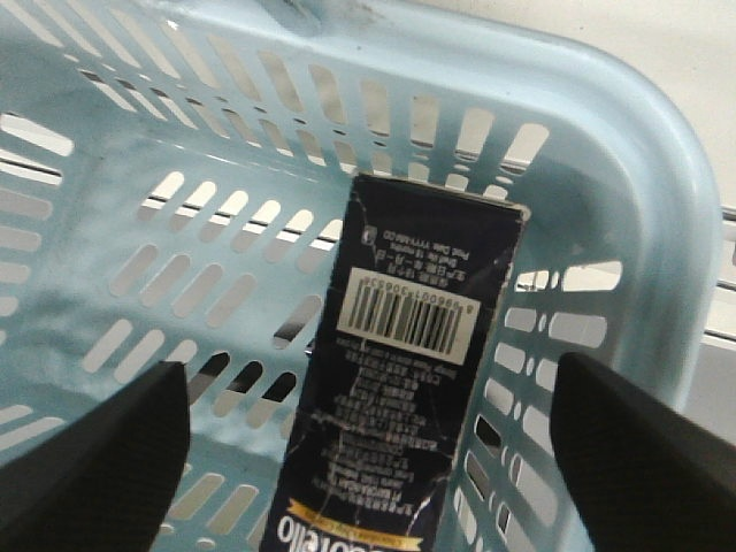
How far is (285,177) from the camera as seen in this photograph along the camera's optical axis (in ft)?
0.967

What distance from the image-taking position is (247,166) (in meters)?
0.297

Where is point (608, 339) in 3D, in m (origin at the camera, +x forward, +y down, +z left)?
(0.151, 0.022, -0.064)

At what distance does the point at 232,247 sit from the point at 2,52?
0.128 meters

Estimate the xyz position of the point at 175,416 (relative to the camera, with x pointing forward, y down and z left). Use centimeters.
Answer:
(11.2, 3.2, 3.8)

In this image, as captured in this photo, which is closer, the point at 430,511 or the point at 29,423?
the point at 430,511

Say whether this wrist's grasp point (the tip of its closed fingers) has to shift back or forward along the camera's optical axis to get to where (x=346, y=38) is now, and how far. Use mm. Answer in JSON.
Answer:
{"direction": "forward", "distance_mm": 25}

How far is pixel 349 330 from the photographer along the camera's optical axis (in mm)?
131

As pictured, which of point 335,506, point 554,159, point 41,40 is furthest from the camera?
point 41,40

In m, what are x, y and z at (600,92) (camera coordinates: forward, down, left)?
(0.139, -0.040, -0.057)

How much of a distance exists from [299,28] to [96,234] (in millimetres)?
210

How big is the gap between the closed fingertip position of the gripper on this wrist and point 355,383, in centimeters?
0.9

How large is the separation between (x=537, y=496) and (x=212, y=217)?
0.676ft

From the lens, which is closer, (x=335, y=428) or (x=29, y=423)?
(x=335, y=428)

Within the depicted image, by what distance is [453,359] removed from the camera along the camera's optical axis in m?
0.130

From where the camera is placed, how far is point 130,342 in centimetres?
29.9

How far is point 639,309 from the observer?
143 millimetres

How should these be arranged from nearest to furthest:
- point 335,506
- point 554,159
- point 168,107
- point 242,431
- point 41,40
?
point 335,506, point 554,159, point 41,40, point 168,107, point 242,431

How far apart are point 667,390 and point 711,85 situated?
25.7 cm

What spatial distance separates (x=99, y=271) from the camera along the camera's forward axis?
30.3 centimetres

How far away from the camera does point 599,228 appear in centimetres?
17.1

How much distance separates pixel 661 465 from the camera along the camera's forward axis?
0.082 m

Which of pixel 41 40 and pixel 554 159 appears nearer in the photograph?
pixel 554 159

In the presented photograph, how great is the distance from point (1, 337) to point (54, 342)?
2.4 centimetres

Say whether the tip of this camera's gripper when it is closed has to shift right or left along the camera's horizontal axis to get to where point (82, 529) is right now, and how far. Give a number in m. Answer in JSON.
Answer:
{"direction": "left", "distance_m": 0.039}

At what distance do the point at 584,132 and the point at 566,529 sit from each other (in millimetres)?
103

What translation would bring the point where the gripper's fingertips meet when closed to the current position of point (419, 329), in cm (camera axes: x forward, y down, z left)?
(0.8, -1.4, -1.2)
